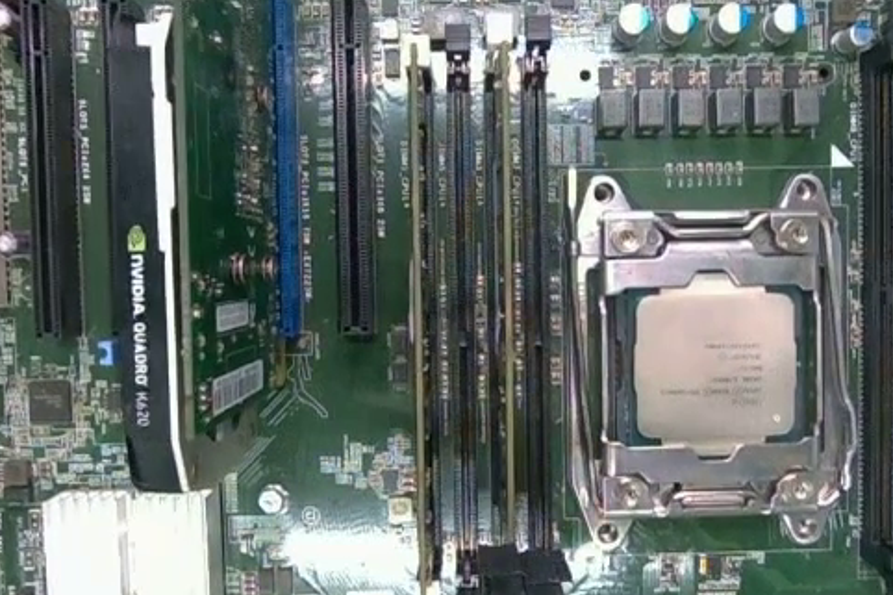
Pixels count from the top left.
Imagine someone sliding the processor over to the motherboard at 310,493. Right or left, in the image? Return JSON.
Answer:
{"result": "left"}
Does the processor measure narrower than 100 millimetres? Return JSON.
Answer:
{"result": true}
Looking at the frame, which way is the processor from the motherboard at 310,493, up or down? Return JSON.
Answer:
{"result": "up"}
